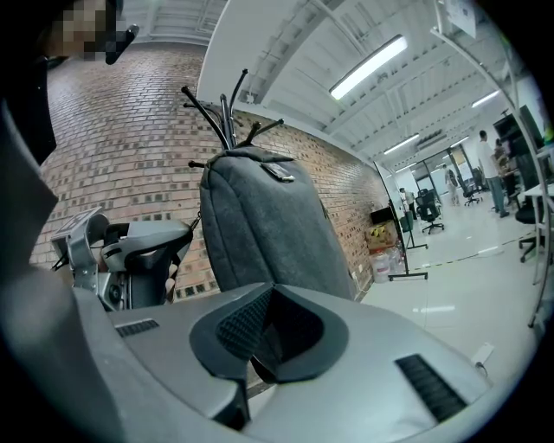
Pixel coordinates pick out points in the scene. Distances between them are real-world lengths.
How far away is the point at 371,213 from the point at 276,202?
2532mm

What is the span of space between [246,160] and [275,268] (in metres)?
0.184

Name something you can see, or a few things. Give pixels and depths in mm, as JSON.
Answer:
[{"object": "bag", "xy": [260, 225], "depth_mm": 155}]

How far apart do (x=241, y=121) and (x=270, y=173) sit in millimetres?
1204

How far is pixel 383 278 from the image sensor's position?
4.709 feet

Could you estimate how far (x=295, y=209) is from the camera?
18.9 cm

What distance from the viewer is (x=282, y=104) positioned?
142.4cm

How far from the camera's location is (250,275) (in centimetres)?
13.9

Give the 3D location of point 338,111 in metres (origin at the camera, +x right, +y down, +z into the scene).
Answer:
(1.054, -1.819, 1.693)

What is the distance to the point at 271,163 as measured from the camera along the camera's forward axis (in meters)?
0.257

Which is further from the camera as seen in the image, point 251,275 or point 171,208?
point 171,208

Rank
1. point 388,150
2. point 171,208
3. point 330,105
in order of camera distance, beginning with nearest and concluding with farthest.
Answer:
point 171,208 → point 330,105 → point 388,150

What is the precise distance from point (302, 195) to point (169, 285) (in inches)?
8.90

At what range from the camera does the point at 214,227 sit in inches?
6.04

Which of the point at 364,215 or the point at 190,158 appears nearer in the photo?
the point at 190,158

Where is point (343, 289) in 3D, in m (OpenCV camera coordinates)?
(0.111, 0.116, 0.188)

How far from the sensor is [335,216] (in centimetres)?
137.4

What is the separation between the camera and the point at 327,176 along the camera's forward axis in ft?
4.996
